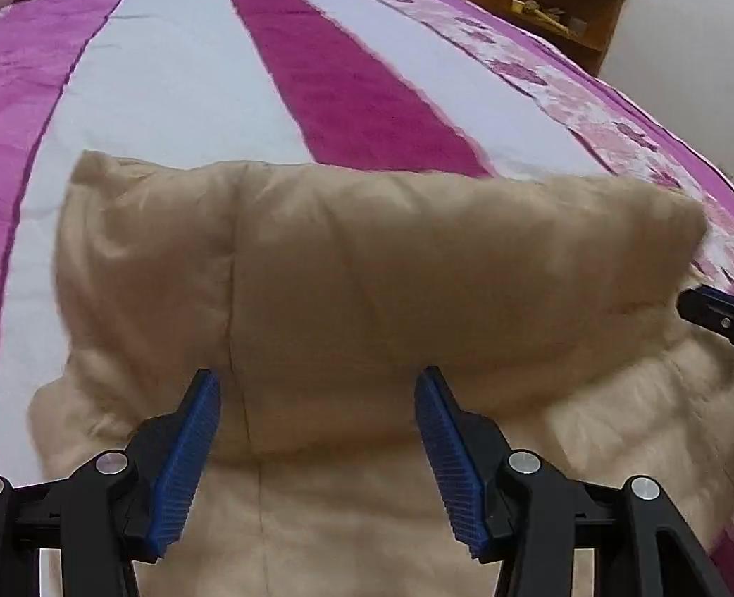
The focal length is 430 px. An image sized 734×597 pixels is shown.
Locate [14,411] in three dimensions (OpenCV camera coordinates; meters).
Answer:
(-0.207, 0.072, 0.190)

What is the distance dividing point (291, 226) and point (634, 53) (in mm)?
2195

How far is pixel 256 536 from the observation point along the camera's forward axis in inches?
5.41

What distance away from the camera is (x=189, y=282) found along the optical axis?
0.12 m

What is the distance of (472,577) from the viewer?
0.448 feet

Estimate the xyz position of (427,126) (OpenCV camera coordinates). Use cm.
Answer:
(7.3, -19.7, 47.4)

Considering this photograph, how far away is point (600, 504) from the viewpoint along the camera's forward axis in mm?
71

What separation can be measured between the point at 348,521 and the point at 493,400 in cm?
7.5

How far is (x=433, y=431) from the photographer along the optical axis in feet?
0.34

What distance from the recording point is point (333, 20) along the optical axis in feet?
2.47

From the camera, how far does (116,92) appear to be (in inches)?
16.82

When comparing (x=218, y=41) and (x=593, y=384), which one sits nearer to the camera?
(x=593, y=384)

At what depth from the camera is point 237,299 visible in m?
0.12

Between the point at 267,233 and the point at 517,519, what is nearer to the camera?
the point at 517,519

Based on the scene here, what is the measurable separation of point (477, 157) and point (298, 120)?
0.20 m

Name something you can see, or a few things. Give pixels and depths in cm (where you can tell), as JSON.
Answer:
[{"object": "bed", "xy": [178, 79], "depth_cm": 46.7}, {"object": "beige jacket", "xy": [375, 304]}]

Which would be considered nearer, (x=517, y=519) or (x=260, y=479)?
(x=517, y=519)

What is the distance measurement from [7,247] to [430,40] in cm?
78.2
